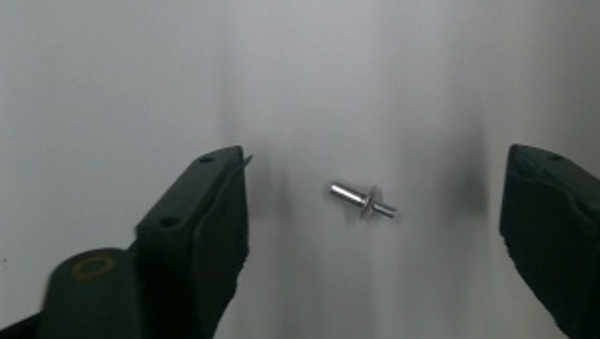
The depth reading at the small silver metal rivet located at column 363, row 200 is 10.9 cm.
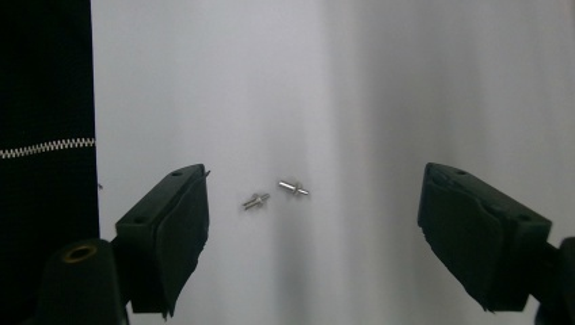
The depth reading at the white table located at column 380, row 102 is 17.4 cm.
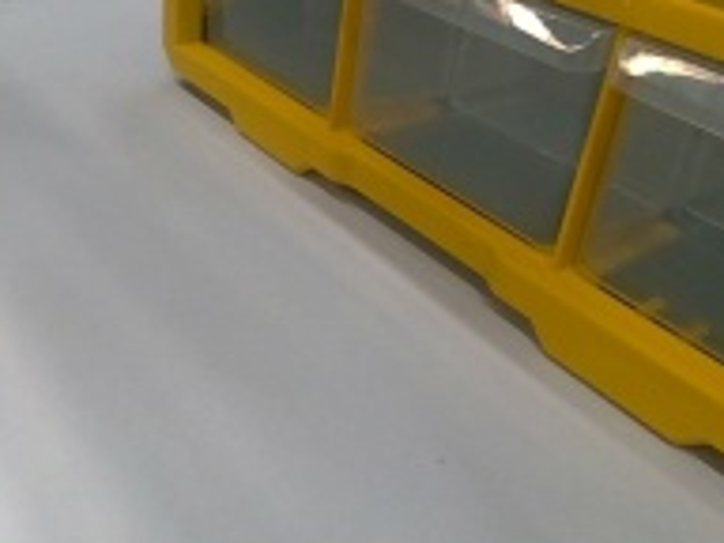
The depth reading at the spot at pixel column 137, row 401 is 23.7 cm.
